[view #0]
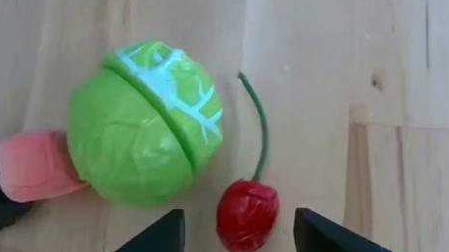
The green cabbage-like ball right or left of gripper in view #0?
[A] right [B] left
[B]

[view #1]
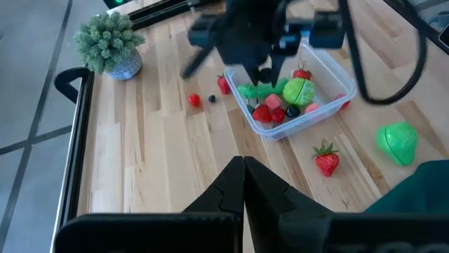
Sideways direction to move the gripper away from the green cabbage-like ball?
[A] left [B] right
[A]

